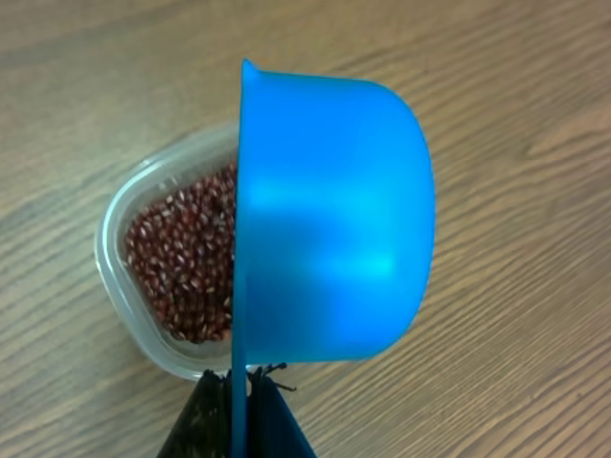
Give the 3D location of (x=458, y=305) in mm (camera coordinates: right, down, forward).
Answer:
(112, 57, 354)

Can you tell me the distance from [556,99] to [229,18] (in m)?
0.280

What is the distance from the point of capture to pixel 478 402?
1.149ft

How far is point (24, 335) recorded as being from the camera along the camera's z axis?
0.251 m

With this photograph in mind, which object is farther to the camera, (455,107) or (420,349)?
(455,107)

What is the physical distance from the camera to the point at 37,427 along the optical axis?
0.812 ft

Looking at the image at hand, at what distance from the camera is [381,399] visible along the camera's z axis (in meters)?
0.325

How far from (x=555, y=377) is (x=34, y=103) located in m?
0.425

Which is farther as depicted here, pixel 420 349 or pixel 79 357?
pixel 420 349

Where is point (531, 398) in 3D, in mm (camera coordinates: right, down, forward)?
(170, 128, 367)

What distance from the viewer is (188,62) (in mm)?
305

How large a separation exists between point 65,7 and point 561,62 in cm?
39.5

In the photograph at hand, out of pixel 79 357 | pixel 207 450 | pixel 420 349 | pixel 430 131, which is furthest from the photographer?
pixel 430 131

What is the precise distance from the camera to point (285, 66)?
328mm

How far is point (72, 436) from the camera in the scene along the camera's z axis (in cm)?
25.3

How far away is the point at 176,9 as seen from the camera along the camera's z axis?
306 mm

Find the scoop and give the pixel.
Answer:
(334, 219)

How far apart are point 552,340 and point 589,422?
69 millimetres
